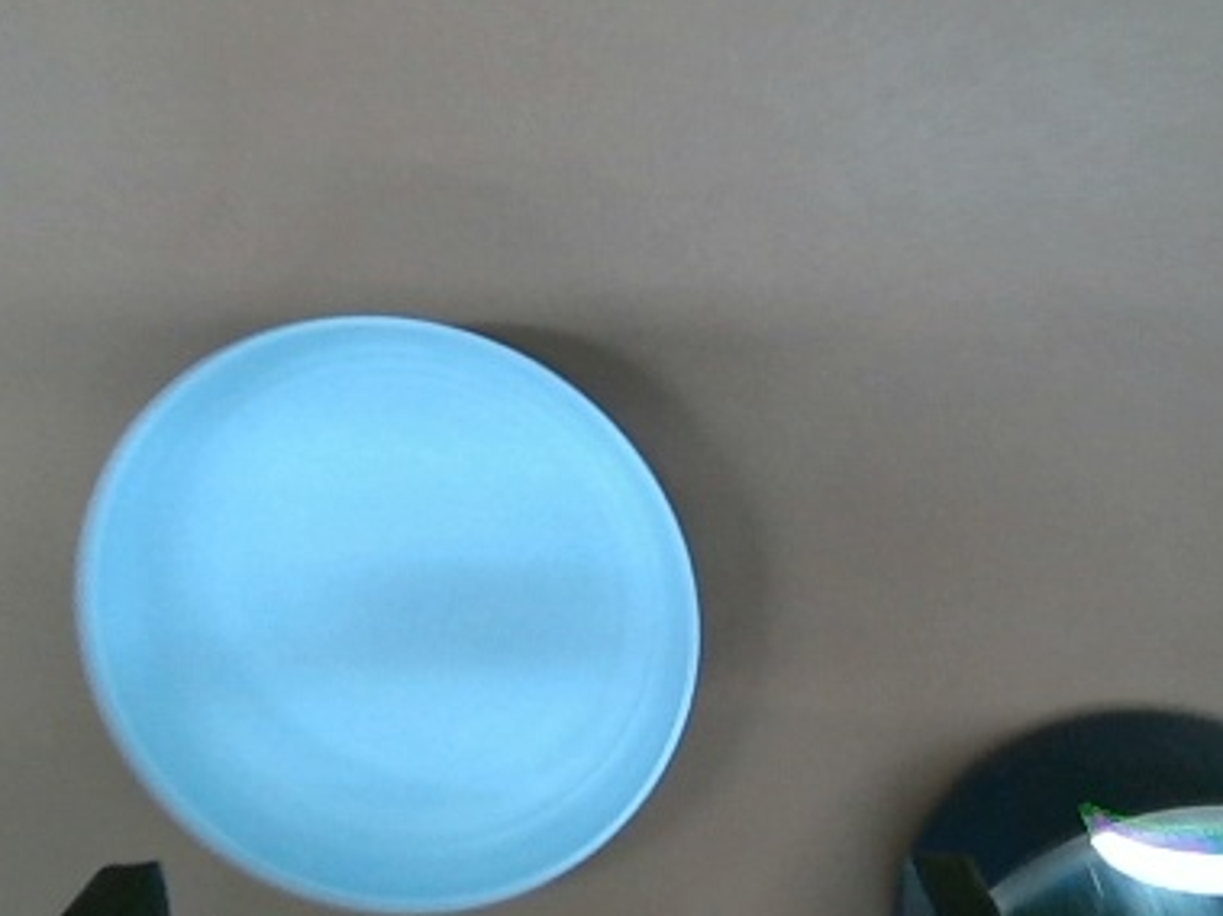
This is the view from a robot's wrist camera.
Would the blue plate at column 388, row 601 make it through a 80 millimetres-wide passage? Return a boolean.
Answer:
False
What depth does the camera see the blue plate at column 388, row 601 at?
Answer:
41.5 centimetres
